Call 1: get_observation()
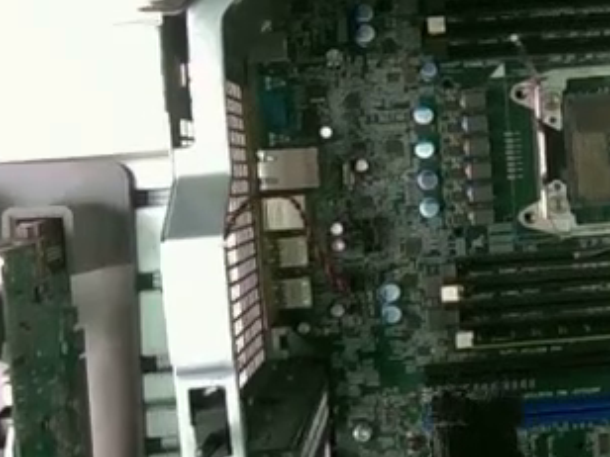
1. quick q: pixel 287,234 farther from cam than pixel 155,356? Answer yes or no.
no
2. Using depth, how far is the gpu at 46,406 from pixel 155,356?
6.7 centimeters
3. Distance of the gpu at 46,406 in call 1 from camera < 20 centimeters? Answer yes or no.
no
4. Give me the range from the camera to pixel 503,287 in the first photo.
34.3 centimeters
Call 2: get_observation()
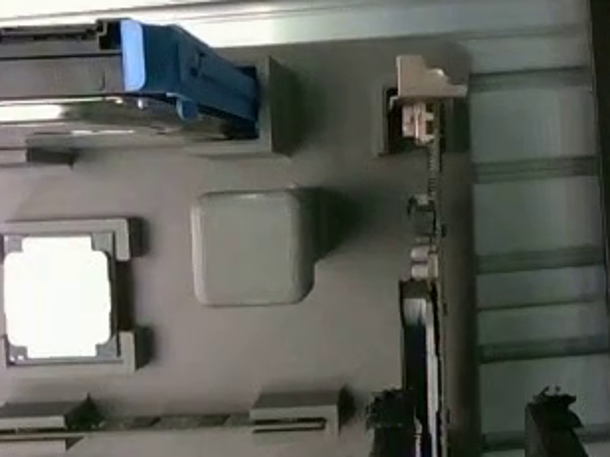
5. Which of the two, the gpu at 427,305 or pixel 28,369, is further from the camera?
pixel 28,369
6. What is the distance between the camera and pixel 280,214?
19.8 centimeters
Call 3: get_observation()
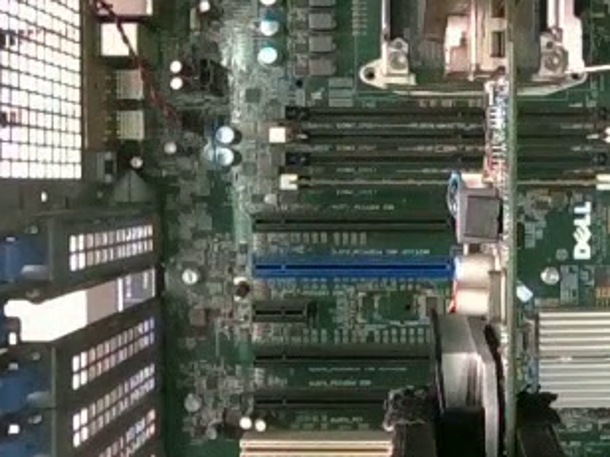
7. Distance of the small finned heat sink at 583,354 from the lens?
34.2 centimeters
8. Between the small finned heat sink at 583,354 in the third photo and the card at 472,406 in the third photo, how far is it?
22.3 centimeters
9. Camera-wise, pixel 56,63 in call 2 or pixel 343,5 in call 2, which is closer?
pixel 56,63 in call 2
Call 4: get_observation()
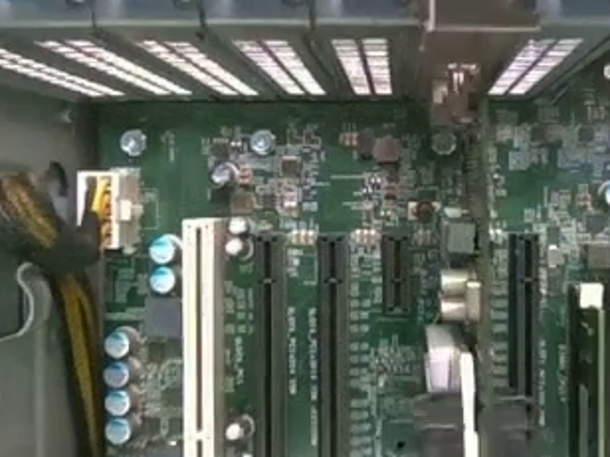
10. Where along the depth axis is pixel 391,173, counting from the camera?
25.2 centimeters
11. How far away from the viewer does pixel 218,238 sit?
25.0 centimeters
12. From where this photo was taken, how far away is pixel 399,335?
25.3 centimeters
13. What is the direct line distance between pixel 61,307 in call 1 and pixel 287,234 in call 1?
9.9 centimeters
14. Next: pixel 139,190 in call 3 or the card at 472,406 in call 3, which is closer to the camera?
the card at 472,406 in call 3
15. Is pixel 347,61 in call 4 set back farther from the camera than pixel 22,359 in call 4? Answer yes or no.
no
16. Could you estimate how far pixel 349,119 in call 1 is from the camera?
35.0 centimeters
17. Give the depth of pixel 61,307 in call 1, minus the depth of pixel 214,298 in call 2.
14.5 centimeters
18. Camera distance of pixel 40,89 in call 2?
19.4 centimeters
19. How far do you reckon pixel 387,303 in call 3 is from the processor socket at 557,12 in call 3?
15.2 centimeters
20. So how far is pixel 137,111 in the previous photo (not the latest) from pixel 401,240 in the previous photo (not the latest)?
12.9 centimeters
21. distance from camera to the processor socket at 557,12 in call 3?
33.1 centimeters
